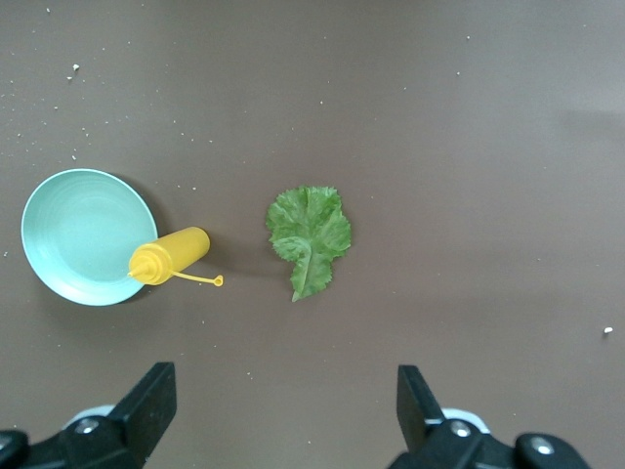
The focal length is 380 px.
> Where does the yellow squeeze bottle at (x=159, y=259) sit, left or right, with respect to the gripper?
I'm going with left.
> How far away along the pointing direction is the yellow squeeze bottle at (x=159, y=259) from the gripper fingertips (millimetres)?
Looks like 247 millimetres.
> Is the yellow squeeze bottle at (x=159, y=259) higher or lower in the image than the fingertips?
In the image, the yellow squeeze bottle at (x=159, y=259) appears higher than the fingertips.
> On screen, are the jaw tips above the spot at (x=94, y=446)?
Yes.
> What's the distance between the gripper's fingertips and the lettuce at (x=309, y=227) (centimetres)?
Approximately 38.1 centimetres.
